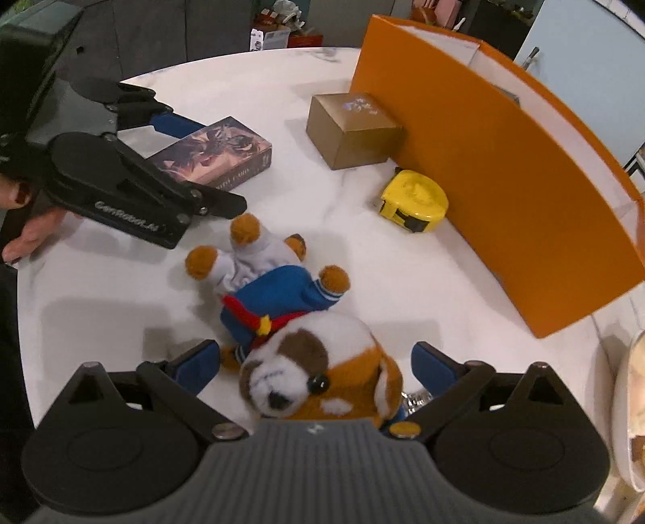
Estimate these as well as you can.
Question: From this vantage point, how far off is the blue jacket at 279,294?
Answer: 0.134 m

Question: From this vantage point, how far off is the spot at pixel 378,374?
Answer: 0.112 m

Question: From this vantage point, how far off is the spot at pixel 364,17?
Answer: 1.740 m

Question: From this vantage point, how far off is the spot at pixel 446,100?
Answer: 0.181 m

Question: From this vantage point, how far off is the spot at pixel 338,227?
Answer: 0.213 m

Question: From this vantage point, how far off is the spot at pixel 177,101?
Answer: 0.262 m

